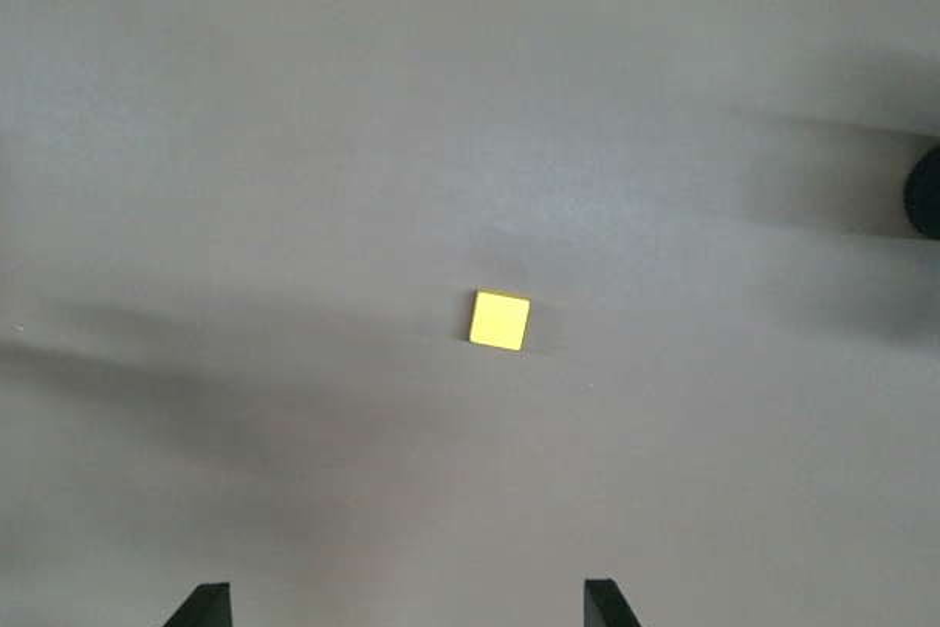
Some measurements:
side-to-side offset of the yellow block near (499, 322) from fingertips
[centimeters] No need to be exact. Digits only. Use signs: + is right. 6
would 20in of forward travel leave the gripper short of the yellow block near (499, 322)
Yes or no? no
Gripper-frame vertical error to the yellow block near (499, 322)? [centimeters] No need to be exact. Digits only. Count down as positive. -6
